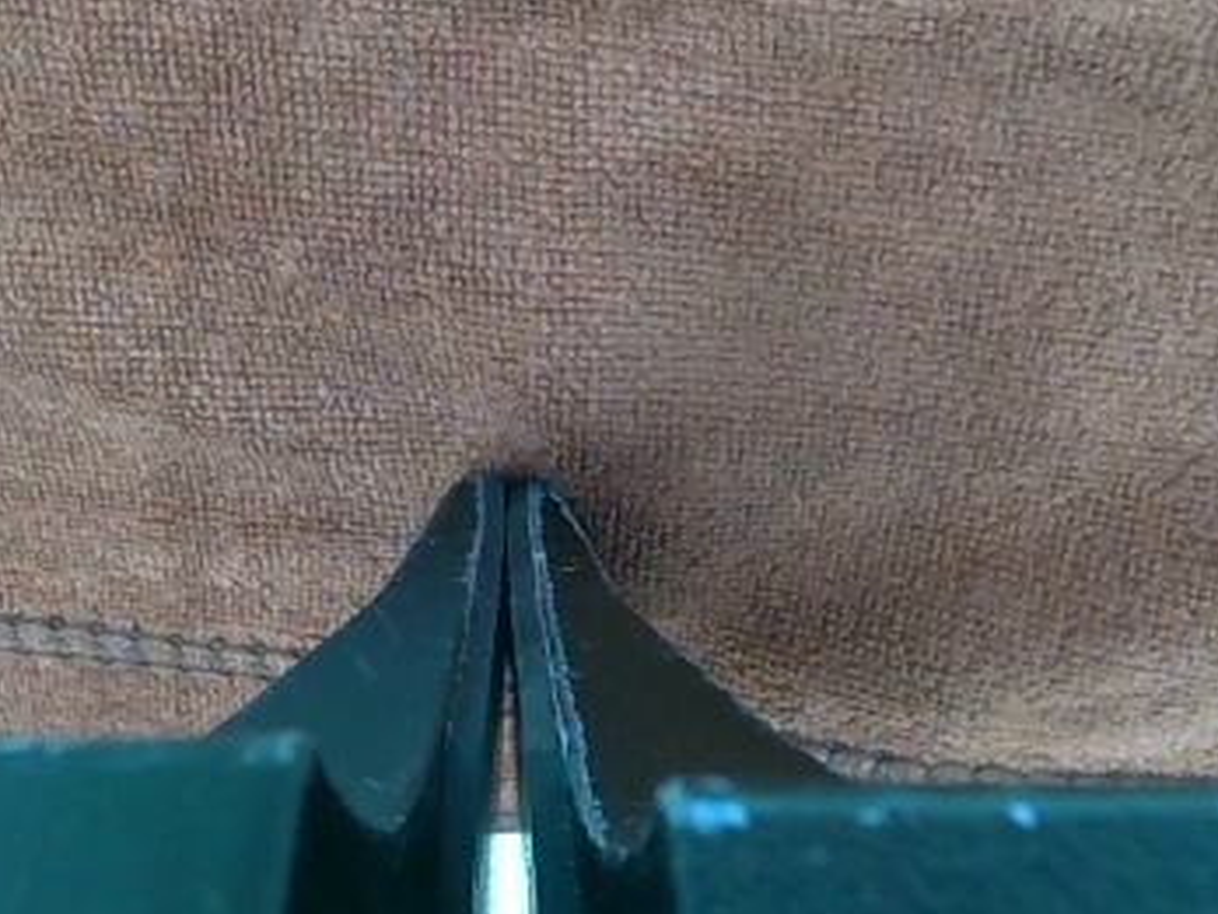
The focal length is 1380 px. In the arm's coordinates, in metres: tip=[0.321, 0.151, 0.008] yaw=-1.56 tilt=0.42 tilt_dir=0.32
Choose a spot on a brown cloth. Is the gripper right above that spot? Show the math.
Brown cloth: at (106, 40)
Where the gripper would land: (505, 516)
Offset right in the image ~ -0.035 m
Offset up in the image ~ 0.052 m
Image right, in the arm's axes = (cos(yaw), sin(yaw)) = (cos(-1.56), sin(-1.56)) = (0.011, -1.000)
Image up, in the arm's axes = (-sin(yaw), cos(yaw)) = (1.000, 0.011)
Move = offset right * image right + offset up * image up = -0.035 * (0.011, -1.000) + 0.052 * (1.000, 0.011) = (0.052, 0.036) m
Goal = tip + move = (0.321, 0.151) + (0.052, 0.036) = (0.373, 0.187) m
Distance to move = sqrt(0.052**2 + 0.036**2) = 0.063 m
Lined up (within 0.02 m)? 0.063 >= 0.02, so no
